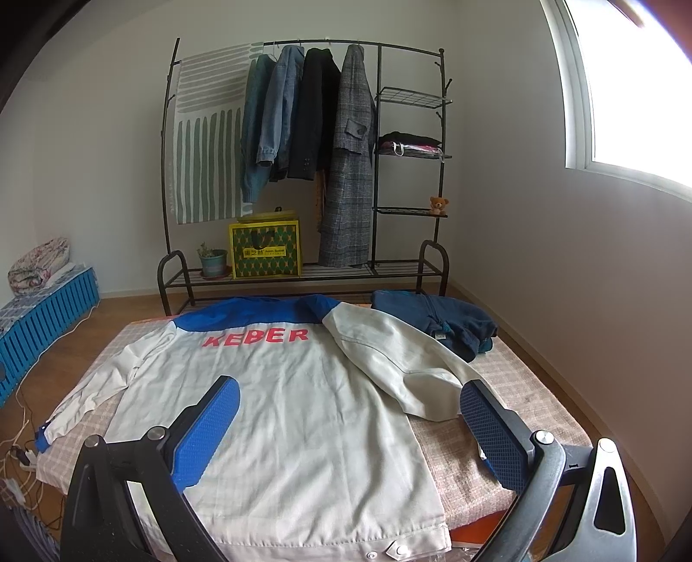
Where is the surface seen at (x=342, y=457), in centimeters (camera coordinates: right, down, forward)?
(-0.9, 23.2, 34.5)

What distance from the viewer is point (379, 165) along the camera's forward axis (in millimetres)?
1500

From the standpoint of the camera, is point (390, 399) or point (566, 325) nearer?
point (390, 399)

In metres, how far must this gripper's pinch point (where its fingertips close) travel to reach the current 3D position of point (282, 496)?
0.289

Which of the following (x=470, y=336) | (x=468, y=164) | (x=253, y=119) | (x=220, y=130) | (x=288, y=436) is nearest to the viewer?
(x=288, y=436)

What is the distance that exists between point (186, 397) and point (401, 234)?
155.2cm

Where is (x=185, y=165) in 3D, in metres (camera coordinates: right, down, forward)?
(-0.803, -0.665, 1.006)

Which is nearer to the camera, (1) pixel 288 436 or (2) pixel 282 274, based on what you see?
(1) pixel 288 436

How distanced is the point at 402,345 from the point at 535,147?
3.964 ft

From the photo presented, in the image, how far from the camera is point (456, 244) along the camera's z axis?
5.964 ft

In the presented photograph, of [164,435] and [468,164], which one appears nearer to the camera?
[164,435]

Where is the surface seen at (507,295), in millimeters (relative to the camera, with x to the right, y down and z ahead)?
(895, -28, 1309)

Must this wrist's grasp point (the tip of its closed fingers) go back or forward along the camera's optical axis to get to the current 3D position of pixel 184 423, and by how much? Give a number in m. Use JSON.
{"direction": "back", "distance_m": 0.059}

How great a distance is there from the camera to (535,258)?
1054 millimetres

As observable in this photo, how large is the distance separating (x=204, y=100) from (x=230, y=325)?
1.110m

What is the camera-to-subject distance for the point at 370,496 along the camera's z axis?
0.933ft

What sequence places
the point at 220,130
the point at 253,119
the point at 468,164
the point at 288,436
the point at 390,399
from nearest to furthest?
the point at 288,436 → the point at 390,399 → the point at 253,119 → the point at 220,130 → the point at 468,164

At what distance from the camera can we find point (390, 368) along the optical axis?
505 millimetres

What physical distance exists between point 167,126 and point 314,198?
95.5cm

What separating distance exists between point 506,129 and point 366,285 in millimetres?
1333

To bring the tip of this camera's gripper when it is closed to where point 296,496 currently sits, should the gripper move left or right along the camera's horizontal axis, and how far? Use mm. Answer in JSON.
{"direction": "left", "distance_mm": 71}

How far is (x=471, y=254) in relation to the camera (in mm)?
1647

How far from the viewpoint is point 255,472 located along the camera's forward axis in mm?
310

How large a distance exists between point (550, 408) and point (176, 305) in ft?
6.058

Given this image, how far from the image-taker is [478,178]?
1433 millimetres

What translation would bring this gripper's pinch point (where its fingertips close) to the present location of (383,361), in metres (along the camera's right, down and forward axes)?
(0.069, 0.084, 0.385)

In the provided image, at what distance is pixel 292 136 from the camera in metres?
0.873
